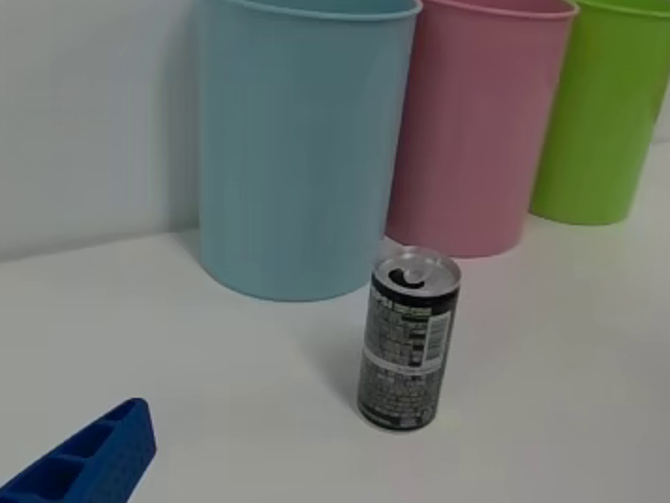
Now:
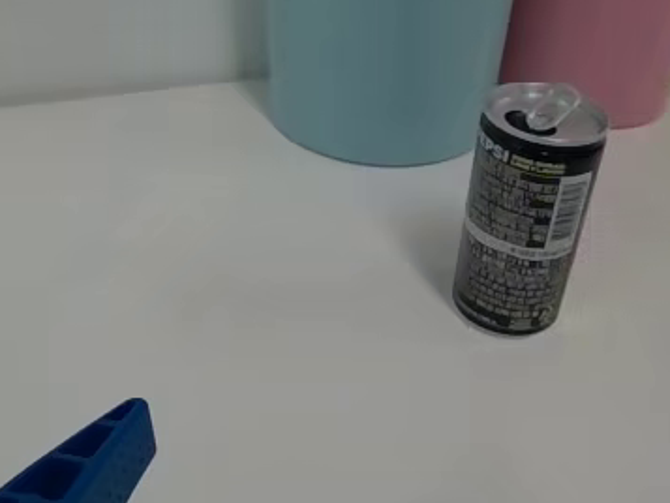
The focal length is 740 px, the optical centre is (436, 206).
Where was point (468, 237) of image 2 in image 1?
[366, 361]
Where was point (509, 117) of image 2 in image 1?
[391, 275]
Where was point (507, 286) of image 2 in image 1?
[397, 395]
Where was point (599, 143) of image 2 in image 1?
[455, 291]
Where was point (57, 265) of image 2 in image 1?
[41, 402]
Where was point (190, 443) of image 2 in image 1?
out of view
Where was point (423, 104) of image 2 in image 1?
[327, 252]
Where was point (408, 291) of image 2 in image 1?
[322, 404]
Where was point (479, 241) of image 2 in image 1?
[375, 364]
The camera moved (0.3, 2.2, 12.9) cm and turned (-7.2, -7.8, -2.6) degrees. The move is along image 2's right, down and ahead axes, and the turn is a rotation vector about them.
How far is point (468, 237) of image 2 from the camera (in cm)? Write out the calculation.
Same point in image 1: (366, 361)
Lens distortion: small
With the camera's turn undone = (366, 361) rotated by (7.2, 7.8, 2.6) degrees = (463, 264)
Disparity in y = 264 - 237 = 27 px
Pixels from centre = 264 - 206 = 58 px
Depth = (focal length · move down - pixels from centre · move ahead) / disparity = (740 · 2.2 - 58 · 12.9) / 27 = (1628 - 748.2) / 27 = 879.8 / 27 = 32.6 cm
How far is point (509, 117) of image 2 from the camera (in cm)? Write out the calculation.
Same point in image 1: (391, 275)
Lens distortion: small
With the camera's turn undone = (391, 275) rotated by (7.2, 7.8, 2.6) degrees = (491, 182)
Disparity in y = 182 - 117 = 65 px
Pixels from centre = 182 - 206 = -24 px
Depth = (focal length · move down - pixels from centre · move ahead) / disparity = (740 · 2.2 - (-24) · 12.9) / 65 = (1628 - (-309.6)) / 65 = 1937.6 / 65 = 29.8 cm
